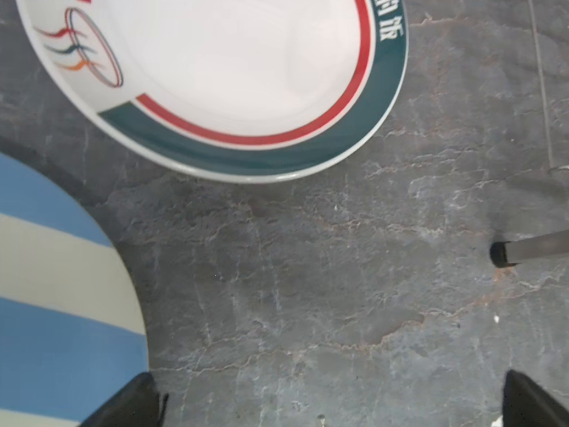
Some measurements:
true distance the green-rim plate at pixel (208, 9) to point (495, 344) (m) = 0.253
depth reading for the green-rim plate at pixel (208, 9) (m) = 0.205
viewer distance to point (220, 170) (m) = 0.175
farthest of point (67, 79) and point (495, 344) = point (495, 344)
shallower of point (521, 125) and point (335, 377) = point (335, 377)
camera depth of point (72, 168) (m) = 0.185
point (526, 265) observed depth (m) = 0.237
